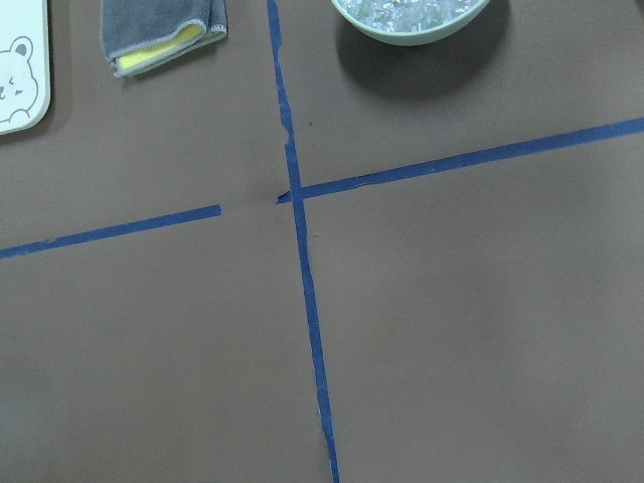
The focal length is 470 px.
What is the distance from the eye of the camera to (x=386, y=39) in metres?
0.33

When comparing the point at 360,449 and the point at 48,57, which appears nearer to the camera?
the point at 360,449

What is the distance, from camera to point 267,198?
1.318ft

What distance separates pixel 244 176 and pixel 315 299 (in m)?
0.12

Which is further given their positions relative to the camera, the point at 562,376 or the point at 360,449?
the point at 360,449

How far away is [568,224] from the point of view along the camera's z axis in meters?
0.34

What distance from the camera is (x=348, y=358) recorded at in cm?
37.5

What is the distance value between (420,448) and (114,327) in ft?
0.96

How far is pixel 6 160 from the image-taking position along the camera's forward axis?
48.7 centimetres

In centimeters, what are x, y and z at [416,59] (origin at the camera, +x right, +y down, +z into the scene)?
(7.4, -14.4, 37.2)

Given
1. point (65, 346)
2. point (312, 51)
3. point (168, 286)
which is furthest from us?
point (65, 346)

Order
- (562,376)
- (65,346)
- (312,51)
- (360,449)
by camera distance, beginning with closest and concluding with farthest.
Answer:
(562,376) → (360,449) → (312,51) → (65,346)

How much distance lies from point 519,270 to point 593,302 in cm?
5.3

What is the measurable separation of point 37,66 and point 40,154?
91mm

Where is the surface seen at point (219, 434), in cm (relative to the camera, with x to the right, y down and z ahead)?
(-9.0, 16.8, 40.3)

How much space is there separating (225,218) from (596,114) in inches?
11.88

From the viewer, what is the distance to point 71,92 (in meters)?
0.47

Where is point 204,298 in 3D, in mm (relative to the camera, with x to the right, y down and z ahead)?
(-105, 52, 414)

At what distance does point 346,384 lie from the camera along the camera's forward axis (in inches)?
14.73

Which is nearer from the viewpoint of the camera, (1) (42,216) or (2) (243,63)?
(2) (243,63)

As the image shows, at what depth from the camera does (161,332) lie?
0.42 metres

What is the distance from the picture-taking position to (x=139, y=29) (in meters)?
0.43

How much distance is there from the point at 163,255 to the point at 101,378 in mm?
134
